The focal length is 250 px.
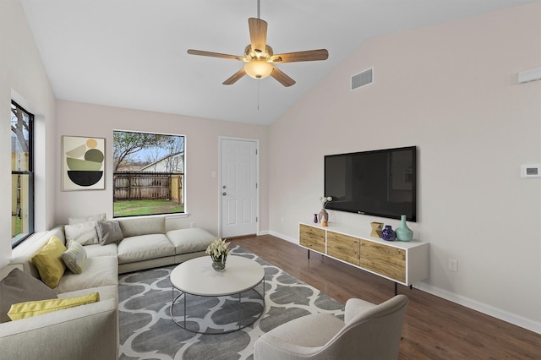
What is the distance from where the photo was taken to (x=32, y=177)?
3053mm

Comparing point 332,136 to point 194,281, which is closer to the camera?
point 194,281

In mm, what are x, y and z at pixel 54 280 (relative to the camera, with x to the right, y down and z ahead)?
(-1805, 837, 2104)

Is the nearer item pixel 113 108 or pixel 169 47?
pixel 169 47

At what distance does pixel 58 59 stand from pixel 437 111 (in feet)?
14.7

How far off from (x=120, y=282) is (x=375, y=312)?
122 inches

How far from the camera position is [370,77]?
3.47 meters

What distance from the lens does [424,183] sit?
9.50 ft

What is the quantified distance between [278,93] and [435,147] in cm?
263

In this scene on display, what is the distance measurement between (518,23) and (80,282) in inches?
178

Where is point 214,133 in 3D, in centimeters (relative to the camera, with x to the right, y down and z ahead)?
(-112, -94, 504)

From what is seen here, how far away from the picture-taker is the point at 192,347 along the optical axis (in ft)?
6.39

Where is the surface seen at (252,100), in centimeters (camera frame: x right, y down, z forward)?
(-33, -143, 456)

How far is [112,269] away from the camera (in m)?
2.55

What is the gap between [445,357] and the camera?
1.85 m

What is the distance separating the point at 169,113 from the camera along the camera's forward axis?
460cm

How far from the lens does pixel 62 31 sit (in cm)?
268

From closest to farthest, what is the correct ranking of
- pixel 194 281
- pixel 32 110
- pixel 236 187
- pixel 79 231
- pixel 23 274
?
1. pixel 23 274
2. pixel 194 281
3. pixel 32 110
4. pixel 79 231
5. pixel 236 187

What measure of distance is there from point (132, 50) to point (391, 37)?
3.22 m

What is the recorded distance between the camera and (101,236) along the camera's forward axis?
3.46m

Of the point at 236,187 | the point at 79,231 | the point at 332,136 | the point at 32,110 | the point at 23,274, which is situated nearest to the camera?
the point at 23,274

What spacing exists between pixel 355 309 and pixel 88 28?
362 centimetres

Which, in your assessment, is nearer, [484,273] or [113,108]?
[484,273]
